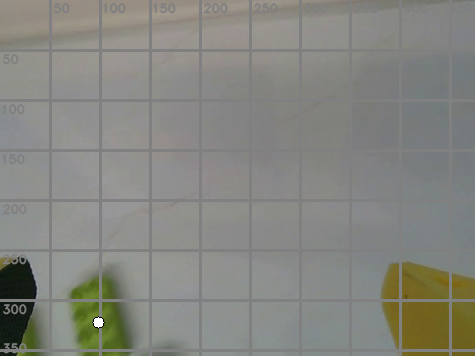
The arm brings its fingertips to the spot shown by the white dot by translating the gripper 83 millimeters to the left, 174 millimeters down and 117 millimeters forward.
